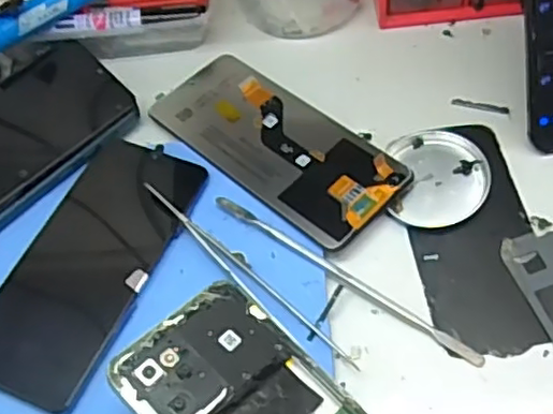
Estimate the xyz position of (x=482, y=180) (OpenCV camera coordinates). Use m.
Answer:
(0.120, -0.015, 0.387)

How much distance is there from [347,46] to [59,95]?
0.21 m

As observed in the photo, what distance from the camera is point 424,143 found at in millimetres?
411

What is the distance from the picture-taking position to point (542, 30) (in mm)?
384

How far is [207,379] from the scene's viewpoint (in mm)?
300

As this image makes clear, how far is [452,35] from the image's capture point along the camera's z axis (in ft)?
1.52

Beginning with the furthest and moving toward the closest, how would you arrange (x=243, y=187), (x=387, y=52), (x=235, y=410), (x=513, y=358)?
1. (x=387, y=52)
2. (x=243, y=187)
3. (x=513, y=358)
4. (x=235, y=410)

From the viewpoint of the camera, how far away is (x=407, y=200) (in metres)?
0.39

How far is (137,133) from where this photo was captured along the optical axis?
1.431ft

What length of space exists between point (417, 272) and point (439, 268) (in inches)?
0.50

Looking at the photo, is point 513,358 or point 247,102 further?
point 247,102

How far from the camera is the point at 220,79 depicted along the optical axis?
0.45 metres

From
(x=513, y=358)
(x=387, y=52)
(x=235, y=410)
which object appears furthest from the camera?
(x=387, y=52)

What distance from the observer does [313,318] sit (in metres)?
0.35

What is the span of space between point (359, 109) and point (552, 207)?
0.13 meters

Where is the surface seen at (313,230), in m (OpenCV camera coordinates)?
(0.021, 0.013, 0.375)

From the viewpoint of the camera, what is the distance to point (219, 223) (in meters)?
0.39

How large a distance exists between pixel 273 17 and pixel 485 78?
15.7 cm

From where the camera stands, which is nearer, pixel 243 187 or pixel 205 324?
pixel 205 324

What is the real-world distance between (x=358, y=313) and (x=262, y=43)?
8.44 inches

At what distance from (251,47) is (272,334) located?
230 millimetres

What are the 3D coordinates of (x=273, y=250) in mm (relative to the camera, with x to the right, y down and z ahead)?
(-1, 24, 375)

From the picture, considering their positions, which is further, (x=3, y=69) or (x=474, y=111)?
(x=3, y=69)
